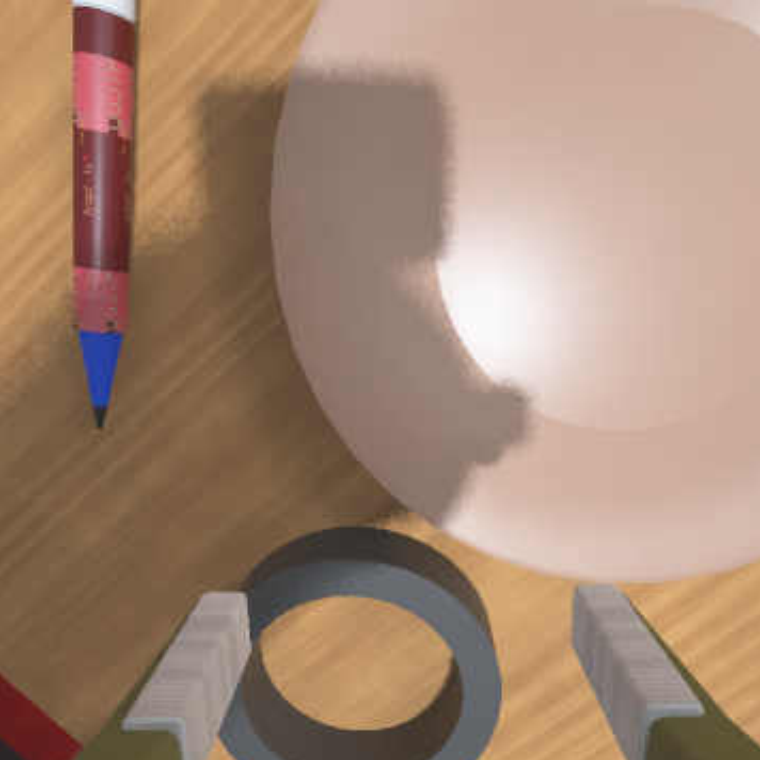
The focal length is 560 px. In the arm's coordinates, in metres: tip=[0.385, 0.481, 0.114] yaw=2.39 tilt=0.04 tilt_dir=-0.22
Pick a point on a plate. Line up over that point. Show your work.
Plate: at (624, 265)
Spot straight below the gripper: (414, 464)
Error right in the image ≈ 0.066 m
Error up in the image ≈ 0.060 m
Image right, in the arm's axes = (cos(yaw), sin(yaw)) = (cos(2.39), sin(2.39)) = (-0.731, 0.683)
Image up, in the arm's axes = (-sin(yaw), cos(yaw)) = (-0.683, -0.731)
Move = error right * image right + error up * image up = 0.066 * (-0.731, 0.683) + 0.060 * (-0.683, -0.731) = (-0.089, 0.001) m
Target = tip + move = (0.385, 0.481) + (-0.089, 0.001) = (0.296, 0.482) m
Distance to move = sqrt((-0.089)^2 + 0.001^2) = 0.089 m
Already lined up (within 0.02 m)? 0.089 >= 0.02, so no
